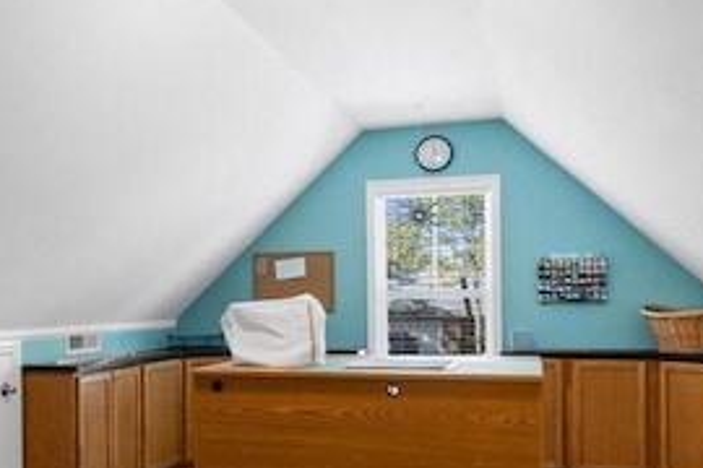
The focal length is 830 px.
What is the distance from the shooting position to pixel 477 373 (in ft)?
11.0

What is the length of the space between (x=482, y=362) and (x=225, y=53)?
6.31 ft

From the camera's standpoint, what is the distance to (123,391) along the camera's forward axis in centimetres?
502

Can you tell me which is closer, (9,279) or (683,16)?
(683,16)

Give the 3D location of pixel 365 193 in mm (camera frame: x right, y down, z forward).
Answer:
(86, -303, 6613)

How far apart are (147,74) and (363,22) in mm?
1096

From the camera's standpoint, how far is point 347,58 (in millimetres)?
4731

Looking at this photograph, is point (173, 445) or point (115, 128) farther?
point (173, 445)

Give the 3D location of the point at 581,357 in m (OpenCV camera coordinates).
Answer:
(1.48, 0.83, 5.67)

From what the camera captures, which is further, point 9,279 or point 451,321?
point 451,321

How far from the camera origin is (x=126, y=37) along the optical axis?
3403 mm

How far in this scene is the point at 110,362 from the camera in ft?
16.2

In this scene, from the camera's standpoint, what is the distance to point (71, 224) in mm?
4178

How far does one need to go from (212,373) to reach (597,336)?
11.5 ft

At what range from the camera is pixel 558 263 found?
20.6ft

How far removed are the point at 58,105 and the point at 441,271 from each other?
3.80 meters

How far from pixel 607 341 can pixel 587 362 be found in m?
0.59

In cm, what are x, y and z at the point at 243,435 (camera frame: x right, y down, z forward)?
(-47, 88, 353)

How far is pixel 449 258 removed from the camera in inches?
258

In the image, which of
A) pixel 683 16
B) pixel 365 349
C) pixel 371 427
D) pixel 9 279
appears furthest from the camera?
pixel 365 349

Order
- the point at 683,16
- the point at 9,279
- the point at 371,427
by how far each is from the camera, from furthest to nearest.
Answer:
the point at 9,279, the point at 371,427, the point at 683,16

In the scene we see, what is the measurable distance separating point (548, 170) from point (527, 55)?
217 cm

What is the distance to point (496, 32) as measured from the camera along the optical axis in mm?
4325
